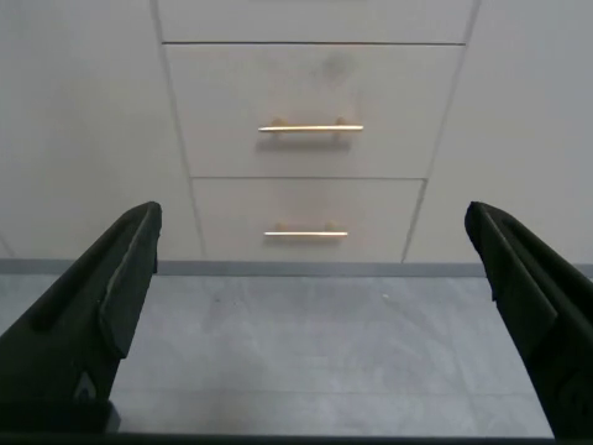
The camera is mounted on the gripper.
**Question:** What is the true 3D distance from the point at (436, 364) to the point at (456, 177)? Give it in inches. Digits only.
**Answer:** 13.5

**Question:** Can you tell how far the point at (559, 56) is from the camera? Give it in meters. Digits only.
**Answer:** 0.570

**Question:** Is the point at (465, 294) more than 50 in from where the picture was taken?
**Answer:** no

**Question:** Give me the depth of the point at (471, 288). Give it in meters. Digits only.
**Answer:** 0.869

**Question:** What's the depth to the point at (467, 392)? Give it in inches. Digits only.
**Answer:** 27.7

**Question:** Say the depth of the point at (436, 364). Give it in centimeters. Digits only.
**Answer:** 74.4

